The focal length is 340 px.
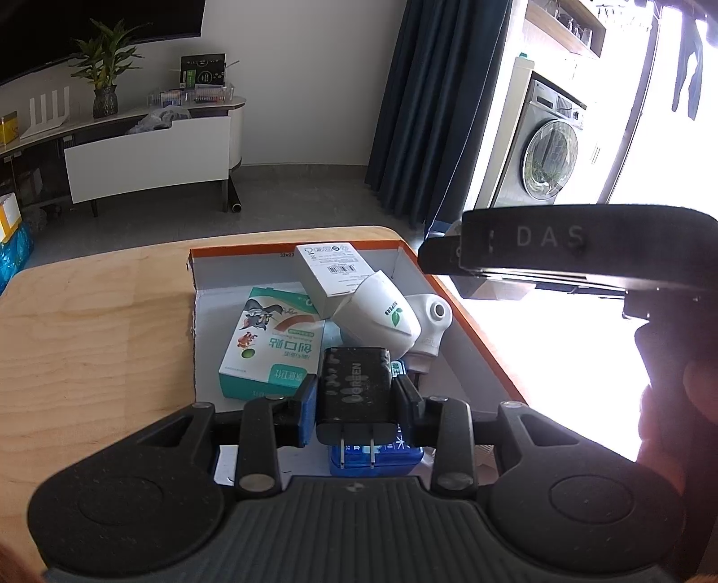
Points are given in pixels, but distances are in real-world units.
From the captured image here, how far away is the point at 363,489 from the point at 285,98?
1548mm

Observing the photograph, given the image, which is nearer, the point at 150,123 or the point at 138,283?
the point at 138,283

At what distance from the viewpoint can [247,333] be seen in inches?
9.15

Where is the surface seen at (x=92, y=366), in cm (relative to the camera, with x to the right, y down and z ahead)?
(-21.9, 4.9, 21.1)

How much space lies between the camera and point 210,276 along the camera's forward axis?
0.294 metres

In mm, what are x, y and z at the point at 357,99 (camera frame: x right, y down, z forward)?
(4, -975, 1351)

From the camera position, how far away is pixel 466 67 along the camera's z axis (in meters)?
0.870

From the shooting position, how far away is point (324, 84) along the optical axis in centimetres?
125.0

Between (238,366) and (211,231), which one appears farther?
(211,231)

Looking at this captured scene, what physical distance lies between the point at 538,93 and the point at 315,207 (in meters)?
1.170

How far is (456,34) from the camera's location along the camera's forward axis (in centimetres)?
82.8

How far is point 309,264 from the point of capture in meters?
0.268

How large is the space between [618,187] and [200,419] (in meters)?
2.651

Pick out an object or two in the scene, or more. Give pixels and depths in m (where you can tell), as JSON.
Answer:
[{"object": "black charger plug", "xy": [355, 386], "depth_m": 0.129}, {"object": "white labelled carton", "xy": [330, 274], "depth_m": 0.264}, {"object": "blue pack", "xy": [377, 458]}, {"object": "orange-rimmed box", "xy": [287, 251], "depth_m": 0.308}, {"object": "green bandage carton", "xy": [269, 345], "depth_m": 0.228}, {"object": "wooden table", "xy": [90, 332], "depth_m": 0.234}]

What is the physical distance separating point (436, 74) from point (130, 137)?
105.3cm

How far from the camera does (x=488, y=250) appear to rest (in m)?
0.080

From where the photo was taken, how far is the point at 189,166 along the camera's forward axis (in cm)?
90.6

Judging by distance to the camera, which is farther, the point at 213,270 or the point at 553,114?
the point at 553,114
